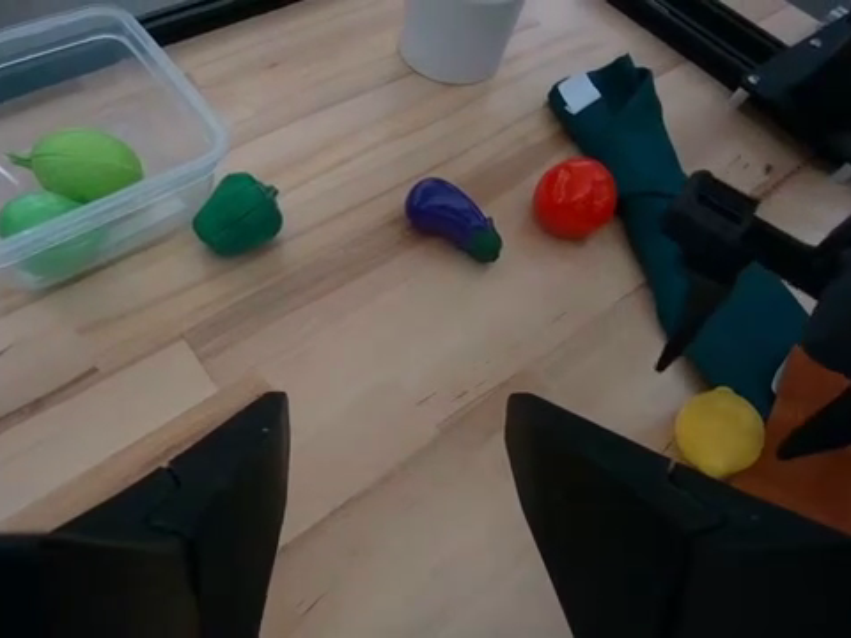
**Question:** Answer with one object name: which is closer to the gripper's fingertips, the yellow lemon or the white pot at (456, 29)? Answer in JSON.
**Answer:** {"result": "yellow lemon"}

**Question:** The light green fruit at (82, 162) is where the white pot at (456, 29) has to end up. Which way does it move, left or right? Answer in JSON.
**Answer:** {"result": "left"}

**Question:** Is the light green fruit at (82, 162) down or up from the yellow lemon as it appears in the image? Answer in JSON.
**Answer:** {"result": "up"}

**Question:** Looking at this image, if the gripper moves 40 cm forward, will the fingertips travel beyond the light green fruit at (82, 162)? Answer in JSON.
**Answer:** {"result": true}

